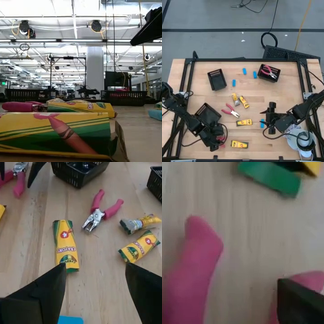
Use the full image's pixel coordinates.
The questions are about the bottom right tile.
The photo places the point at x=272, y=202 at a depth of 0.150 metres.
Along the camera's viewing axis, the point at x=184, y=228 is 0.127 metres out.
The camera sees the point at x=232, y=258 at a depth of 0.135 metres.
Of the point at x=308, y=315 and the point at x=240, y=208, the one with the larger depth is the point at x=240, y=208.
As the crow flies, the point at x=240, y=208 to the point at x=232, y=258 is 0.023 metres.
